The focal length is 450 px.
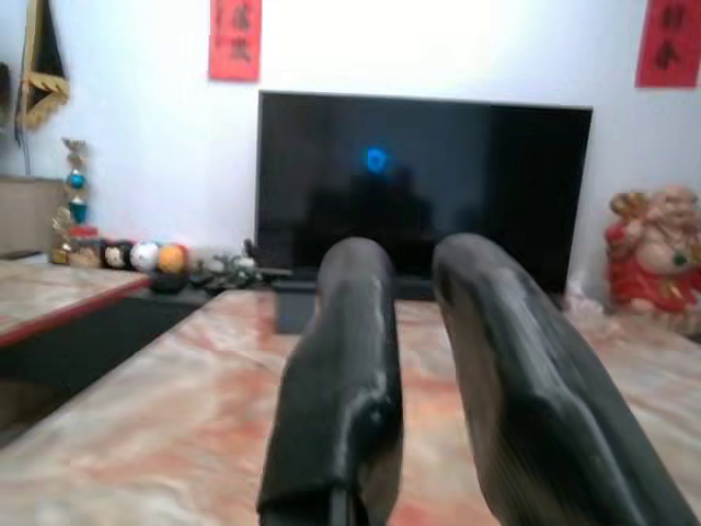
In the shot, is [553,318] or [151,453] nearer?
[553,318]

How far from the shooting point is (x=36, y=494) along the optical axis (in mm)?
332

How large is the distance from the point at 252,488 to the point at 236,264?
4.366ft

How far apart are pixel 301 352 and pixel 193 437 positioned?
0.398 metres

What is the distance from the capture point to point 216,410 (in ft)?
1.496

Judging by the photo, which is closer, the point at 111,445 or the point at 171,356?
the point at 111,445

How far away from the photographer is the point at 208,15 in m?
1.548

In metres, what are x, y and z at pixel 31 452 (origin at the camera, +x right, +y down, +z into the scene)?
(-0.271, 0.164, 0.379)

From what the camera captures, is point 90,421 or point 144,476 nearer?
point 144,476

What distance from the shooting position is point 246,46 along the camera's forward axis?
1548 millimetres

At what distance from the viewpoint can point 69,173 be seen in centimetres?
167.8

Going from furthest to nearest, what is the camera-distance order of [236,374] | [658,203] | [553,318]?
[658,203] > [236,374] > [553,318]

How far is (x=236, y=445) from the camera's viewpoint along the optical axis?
39.9 cm

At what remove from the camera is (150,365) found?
553 mm

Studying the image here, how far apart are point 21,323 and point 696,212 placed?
5.469 feet

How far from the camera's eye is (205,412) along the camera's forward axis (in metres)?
0.450

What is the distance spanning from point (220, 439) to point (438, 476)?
0.646 feet

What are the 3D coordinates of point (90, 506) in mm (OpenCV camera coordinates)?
(-188, 179, 321)

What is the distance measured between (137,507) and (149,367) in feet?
0.813

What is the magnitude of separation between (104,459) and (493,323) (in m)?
0.413

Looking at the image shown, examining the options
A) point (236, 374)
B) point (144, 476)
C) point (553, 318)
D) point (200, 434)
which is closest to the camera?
point (553, 318)

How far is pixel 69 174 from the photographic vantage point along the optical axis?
1667 mm

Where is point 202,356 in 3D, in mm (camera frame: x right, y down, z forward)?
(-195, 129, 586)
